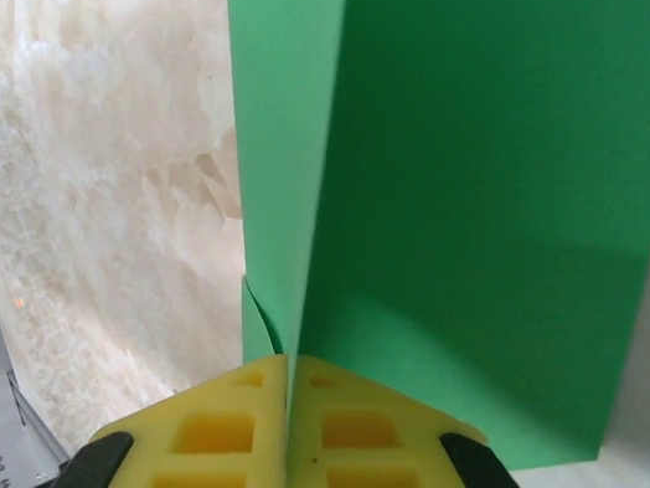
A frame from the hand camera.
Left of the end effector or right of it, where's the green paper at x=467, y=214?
Confirmed: right.
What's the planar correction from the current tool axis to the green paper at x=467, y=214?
Move the gripper 30 mm right and 33 mm up.
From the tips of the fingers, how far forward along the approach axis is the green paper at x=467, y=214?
Approx. 5 mm.
